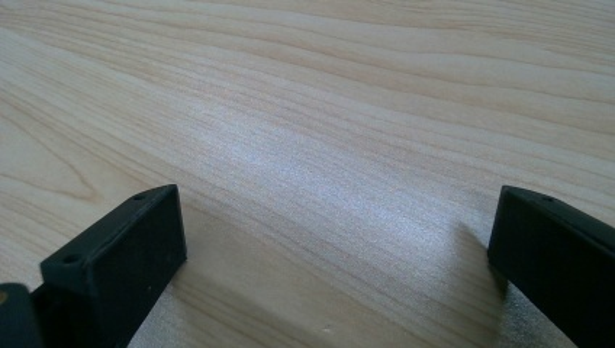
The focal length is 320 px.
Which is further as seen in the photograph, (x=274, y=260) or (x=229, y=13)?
(x=229, y=13)

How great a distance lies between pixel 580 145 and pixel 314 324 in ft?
0.375

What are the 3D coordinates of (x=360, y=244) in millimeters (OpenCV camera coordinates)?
(17, 22, 98)

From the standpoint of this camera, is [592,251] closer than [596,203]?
Yes

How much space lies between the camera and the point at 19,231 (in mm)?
100

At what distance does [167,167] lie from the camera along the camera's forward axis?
0.362 ft

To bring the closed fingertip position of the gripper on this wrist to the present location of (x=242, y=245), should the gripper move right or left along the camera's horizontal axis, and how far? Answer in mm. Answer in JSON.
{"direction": "left", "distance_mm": 29}

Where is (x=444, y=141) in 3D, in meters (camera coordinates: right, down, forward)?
(0.051, -0.012, 0.115)

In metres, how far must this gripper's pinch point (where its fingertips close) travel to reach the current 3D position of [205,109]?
0.059

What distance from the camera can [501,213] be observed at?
8.2 cm

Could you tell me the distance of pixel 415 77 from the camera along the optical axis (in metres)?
0.129

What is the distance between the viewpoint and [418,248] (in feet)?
0.320

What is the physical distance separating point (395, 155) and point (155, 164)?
85 millimetres

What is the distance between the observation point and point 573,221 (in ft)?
0.219

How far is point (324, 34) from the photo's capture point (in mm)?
141

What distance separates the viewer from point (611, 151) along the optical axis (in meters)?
0.113

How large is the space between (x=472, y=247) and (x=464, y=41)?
0.306ft

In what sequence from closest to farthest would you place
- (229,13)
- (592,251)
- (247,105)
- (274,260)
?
(592,251) → (274,260) → (247,105) → (229,13)

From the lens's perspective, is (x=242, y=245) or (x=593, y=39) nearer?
(x=242, y=245)

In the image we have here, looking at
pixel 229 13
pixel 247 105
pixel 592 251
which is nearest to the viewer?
pixel 592 251

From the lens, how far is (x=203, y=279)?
93 millimetres

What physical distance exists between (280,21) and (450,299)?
0.131 meters

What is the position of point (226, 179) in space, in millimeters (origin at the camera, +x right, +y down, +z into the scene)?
(-27, 1, 108)

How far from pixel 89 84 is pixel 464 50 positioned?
6.26 inches

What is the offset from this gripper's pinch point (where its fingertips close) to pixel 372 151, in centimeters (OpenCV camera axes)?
(1.5, -1.7, 0.1)

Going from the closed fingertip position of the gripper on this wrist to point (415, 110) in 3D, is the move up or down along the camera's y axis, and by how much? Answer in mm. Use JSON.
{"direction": "up", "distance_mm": 33}

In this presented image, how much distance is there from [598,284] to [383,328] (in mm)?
49
